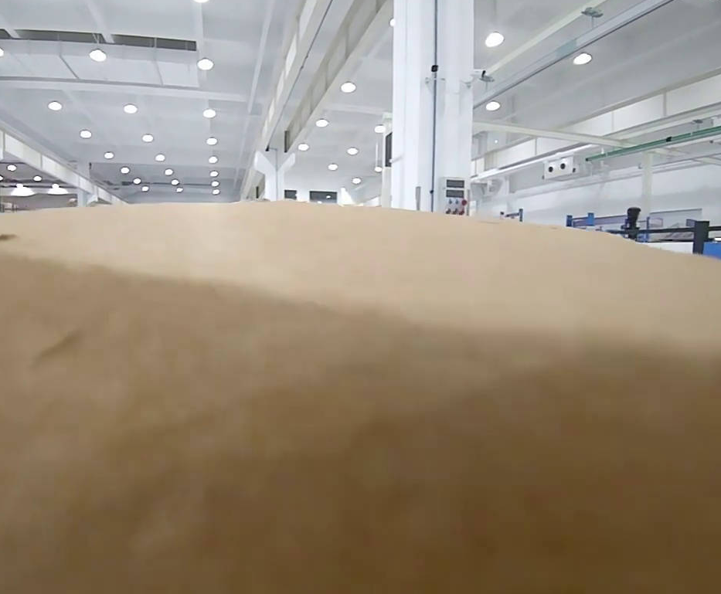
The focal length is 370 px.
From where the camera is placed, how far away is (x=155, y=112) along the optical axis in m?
4.644

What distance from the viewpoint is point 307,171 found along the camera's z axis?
501.7 centimetres

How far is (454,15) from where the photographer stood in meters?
1.953

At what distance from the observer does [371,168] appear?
16.865 ft
